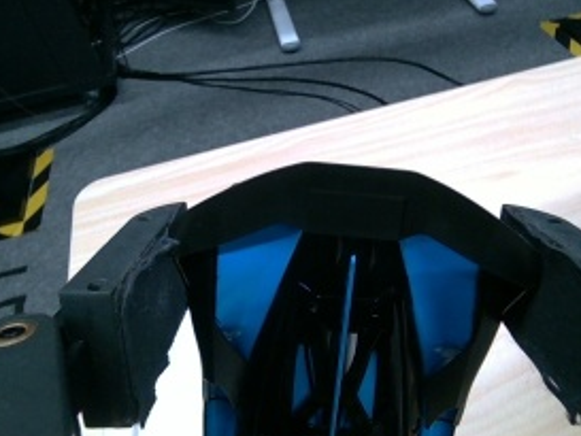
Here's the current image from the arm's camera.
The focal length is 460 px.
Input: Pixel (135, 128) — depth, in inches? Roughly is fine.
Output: 57 in
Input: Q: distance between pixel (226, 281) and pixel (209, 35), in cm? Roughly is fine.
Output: 187 cm
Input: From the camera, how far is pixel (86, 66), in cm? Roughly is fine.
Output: 146 cm
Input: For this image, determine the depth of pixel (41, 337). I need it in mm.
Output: 63 mm
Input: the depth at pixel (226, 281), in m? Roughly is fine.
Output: 0.09 m
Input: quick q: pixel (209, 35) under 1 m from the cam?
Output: No
